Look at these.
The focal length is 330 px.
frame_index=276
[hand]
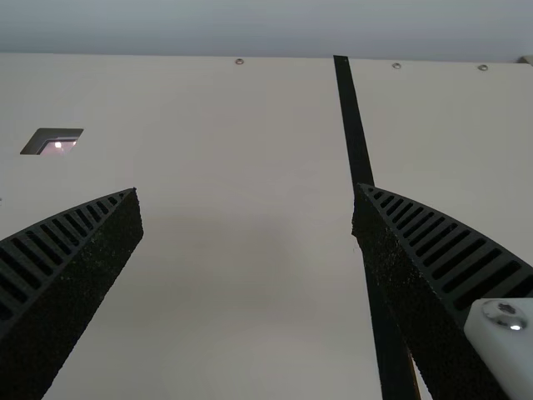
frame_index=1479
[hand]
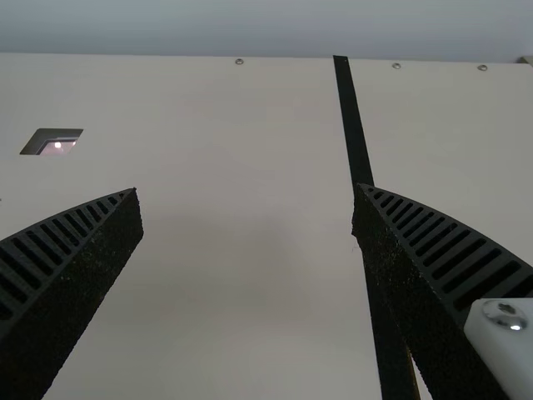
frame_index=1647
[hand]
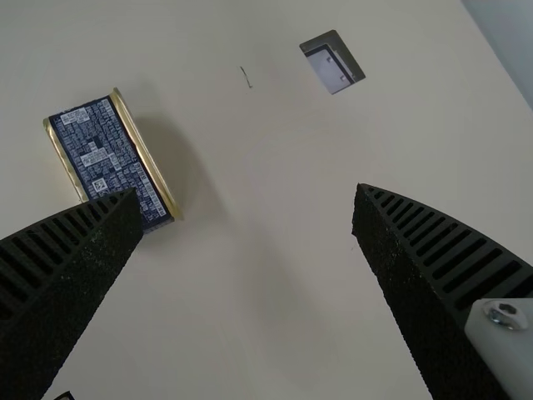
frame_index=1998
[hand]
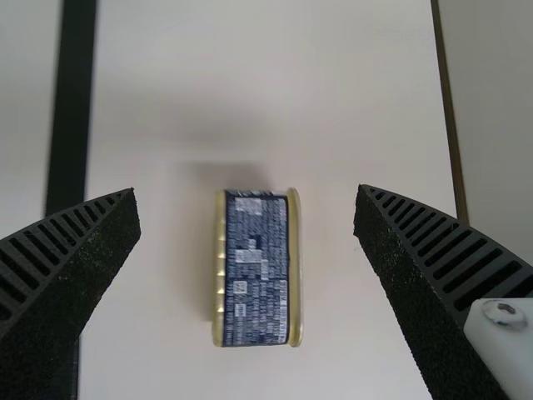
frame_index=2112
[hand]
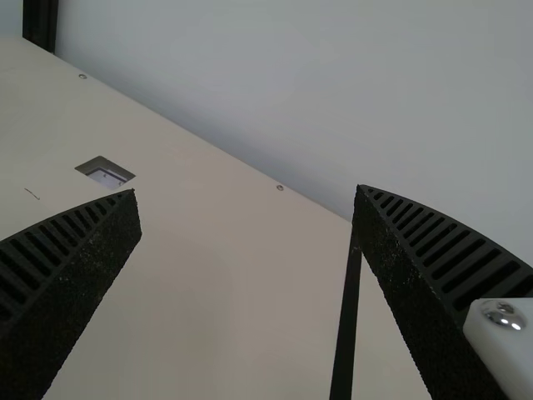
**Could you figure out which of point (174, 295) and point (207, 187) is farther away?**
point (207, 187)

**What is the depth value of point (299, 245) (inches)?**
approximately 20.1 inches

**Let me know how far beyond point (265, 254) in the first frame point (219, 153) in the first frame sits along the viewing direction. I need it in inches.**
approximately 3.4 inches

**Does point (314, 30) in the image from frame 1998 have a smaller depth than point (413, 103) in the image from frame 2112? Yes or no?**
yes

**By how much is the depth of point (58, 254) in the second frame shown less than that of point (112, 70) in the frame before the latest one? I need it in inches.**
6.3 inches

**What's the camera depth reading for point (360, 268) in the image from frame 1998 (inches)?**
approximately 10.7 inches

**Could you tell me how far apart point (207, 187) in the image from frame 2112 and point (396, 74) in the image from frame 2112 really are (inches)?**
approximately 14.4 inches

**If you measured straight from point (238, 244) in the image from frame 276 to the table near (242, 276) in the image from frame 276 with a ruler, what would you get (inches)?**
approximately 1.3 inches

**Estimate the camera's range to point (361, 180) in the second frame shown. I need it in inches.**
approximately 14.8 inches

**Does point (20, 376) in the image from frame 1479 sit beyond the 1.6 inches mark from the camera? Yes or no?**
yes

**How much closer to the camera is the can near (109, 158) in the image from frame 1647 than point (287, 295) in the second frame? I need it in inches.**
3.4 inches

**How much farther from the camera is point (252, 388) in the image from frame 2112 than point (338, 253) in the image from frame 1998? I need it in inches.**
1.7 inches

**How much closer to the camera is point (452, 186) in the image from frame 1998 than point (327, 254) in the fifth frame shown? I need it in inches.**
8.5 inches

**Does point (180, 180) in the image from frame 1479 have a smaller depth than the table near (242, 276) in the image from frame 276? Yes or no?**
no

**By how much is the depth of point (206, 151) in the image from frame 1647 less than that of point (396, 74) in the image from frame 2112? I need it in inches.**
10.1 inches

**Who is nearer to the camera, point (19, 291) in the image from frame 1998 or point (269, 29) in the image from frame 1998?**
point (19, 291) in the image from frame 1998

